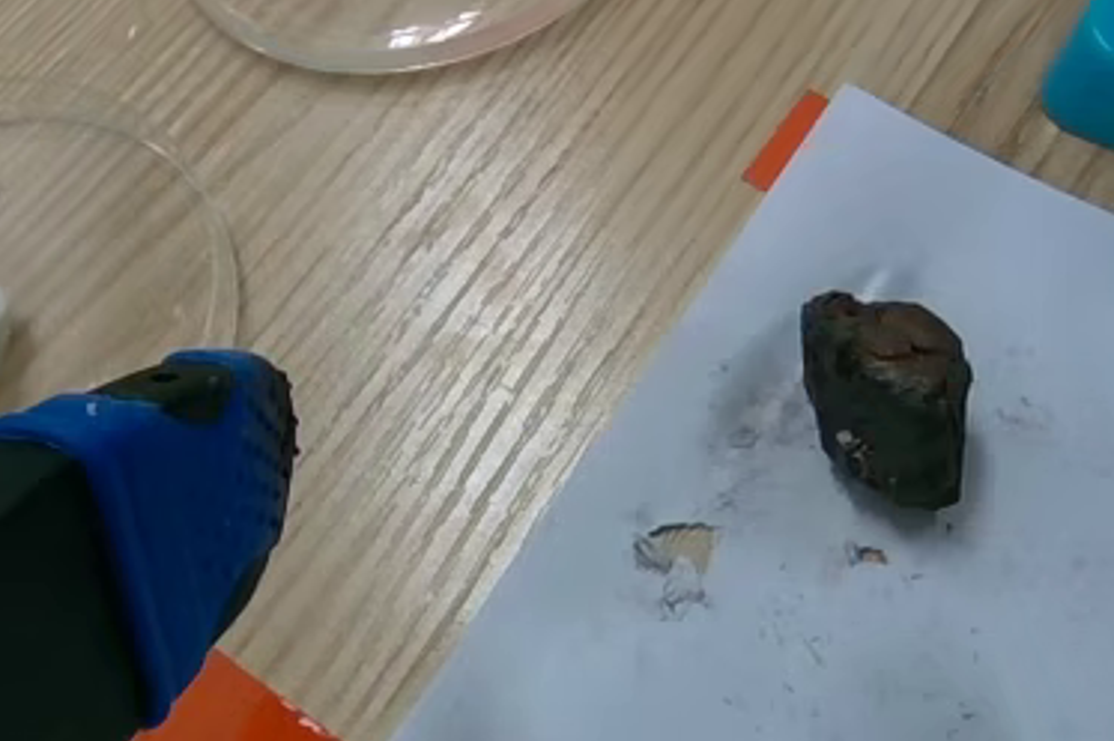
To fit around the dark mineral, the fingers should spread 0.019 meters.
